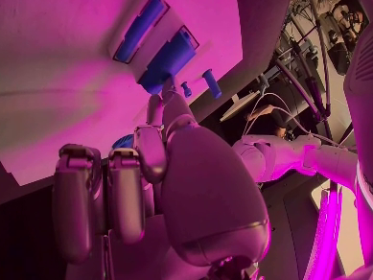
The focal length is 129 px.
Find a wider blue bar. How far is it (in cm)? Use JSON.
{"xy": [170, 62], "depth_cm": 11.0}
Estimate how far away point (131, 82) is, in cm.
14.9
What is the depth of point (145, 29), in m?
0.09
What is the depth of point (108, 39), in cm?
8.6
